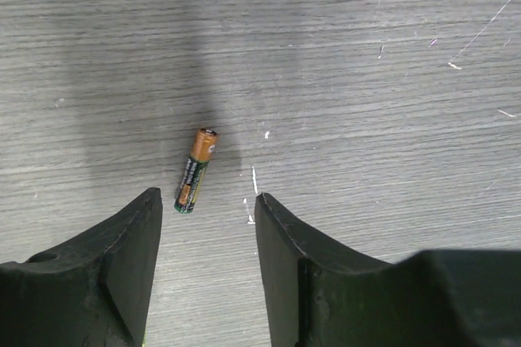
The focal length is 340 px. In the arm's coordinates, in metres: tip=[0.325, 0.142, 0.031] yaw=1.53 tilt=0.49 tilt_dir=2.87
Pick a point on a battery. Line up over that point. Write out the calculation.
Battery: pixel (206, 136)
Going straight down, the gripper lands at: (204, 181)
Offset right in the image ≈ 0.001 m
Offset up in the image ≈ 0.024 m
Image right, in the arm's axes = (cos(yaw), sin(yaw)) = (cos(1.53), sin(1.53)) = (0.041, 0.999)
Image up, in the arm's axes = (-sin(yaw), cos(yaw)) = (-0.999, 0.041)
Move = offset right × image right + offset up × image up = 0.001 × (0.041, 0.999) + 0.024 × (-0.999, 0.041) = (-0.024, 0.002) m
Target = tip + move = (0.325, 0.142) + (-0.024, 0.002) = (0.301, 0.144) m
Length of the move = √((-0.024)² + 0.002²) = 0.024 m
Lined up already (within 0.02 m)? 0.024 ≥ 0.02, so no
